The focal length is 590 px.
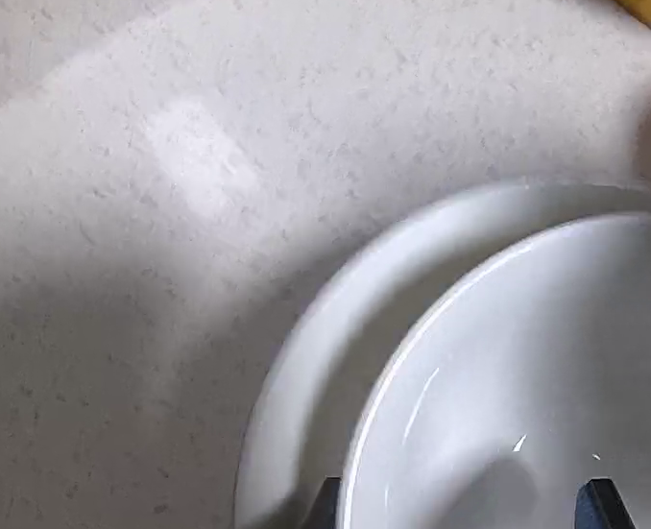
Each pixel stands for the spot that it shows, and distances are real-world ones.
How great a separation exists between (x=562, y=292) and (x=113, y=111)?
20.3 centimetres

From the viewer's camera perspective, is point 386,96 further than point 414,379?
Yes

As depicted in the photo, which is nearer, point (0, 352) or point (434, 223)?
point (434, 223)

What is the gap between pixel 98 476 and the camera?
0.173m

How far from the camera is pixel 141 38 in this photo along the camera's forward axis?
0.264m

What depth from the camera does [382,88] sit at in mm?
237

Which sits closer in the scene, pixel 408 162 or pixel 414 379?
pixel 414 379

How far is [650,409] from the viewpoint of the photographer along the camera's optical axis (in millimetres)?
130

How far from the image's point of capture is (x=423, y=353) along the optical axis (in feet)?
0.375

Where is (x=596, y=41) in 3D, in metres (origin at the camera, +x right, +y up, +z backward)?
(0.121, 0.111, -0.249)

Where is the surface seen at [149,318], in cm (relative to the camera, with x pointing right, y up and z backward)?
(-6.1, -1.6, -19.9)

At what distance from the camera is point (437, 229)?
0.135 meters

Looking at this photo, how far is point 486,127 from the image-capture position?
0.224 metres

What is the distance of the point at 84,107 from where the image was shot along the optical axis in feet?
0.813

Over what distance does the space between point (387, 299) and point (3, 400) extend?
0.497 ft

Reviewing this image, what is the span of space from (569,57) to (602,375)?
0.559 ft

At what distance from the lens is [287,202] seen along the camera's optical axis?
215mm

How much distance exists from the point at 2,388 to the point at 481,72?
8.87 inches

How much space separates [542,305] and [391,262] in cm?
3.5

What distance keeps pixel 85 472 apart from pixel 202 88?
0.157 meters

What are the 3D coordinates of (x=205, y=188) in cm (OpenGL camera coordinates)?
(-4.5, 2.9, -22.1)
